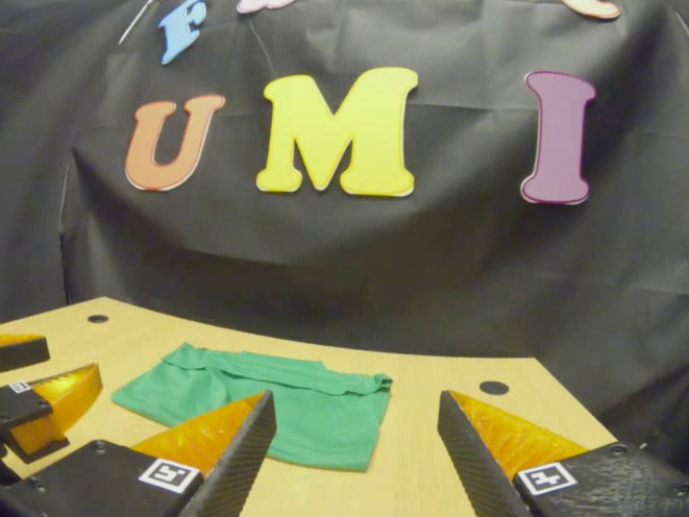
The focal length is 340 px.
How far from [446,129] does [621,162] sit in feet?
1.26

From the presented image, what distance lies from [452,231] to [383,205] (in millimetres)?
137

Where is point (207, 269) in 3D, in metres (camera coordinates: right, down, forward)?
(-0.296, 0.028, 0.681)

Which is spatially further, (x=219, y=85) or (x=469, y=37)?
(x=219, y=85)

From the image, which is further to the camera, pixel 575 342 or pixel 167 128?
pixel 167 128

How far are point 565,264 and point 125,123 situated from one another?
110.5 cm

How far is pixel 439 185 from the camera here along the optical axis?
56.4 cm

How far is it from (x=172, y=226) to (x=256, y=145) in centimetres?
28.4

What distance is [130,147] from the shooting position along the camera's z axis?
684mm

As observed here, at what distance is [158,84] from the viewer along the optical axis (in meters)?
0.65

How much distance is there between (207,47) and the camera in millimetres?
616

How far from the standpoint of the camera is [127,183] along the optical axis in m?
0.70

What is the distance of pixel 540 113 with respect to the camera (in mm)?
499

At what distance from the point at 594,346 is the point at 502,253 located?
0.33 m

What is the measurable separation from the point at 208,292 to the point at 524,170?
700 millimetres

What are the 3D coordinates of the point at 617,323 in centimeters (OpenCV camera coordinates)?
(57.4, 16.4, 51.8)

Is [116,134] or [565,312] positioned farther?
[116,134]

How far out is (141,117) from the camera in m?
0.67

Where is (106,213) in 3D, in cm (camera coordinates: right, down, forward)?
(-64.2, -13.1, 72.3)

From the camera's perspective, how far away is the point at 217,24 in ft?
1.95

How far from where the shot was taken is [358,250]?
0.61m
